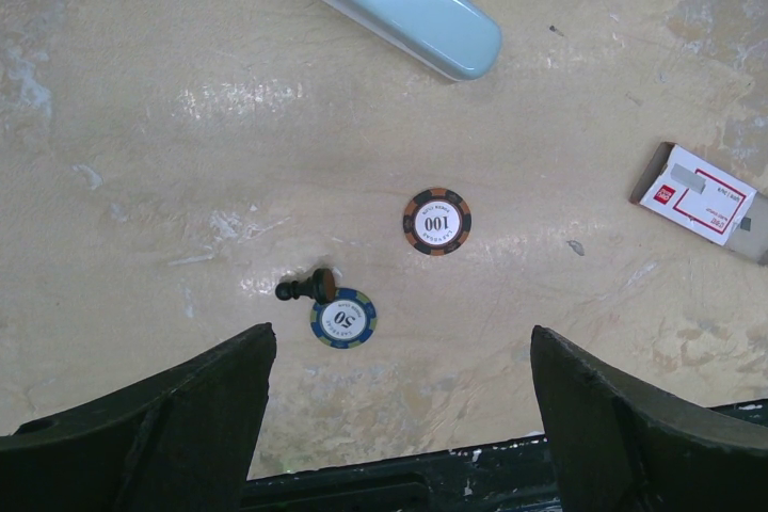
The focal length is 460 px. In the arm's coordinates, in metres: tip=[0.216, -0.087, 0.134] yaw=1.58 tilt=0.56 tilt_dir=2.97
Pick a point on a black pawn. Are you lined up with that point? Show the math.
Black pawn: at (318, 288)
Spot straight below the gripper: (387, 239)
Gap right in the picture ≈ -0.039 m
Gap up in the picture ≈ -0.023 m
Picture right, in the arm's axes = (cos(yaw), sin(yaw)) = (cos(1.58), sin(1.58)) = (-0.009, 1.000)
Picture up, in the arm's axes = (-sin(yaw), cos(yaw)) = (-1.000, -0.009)
Move = gap right * picture right + gap up * picture up = -0.039 * (-0.009, 1.000) + (-0.023) * (-1.000, -0.009) = (0.023, -0.039) m
Target = tip + move = (0.216, -0.087) + (0.023, -0.039) = (0.239, -0.126) m
Distance to move = sqrt(0.023^2 + (-0.039)^2) = 0.045 m
Lined up (within 0.02 m)? 0.045 >= 0.02, so no
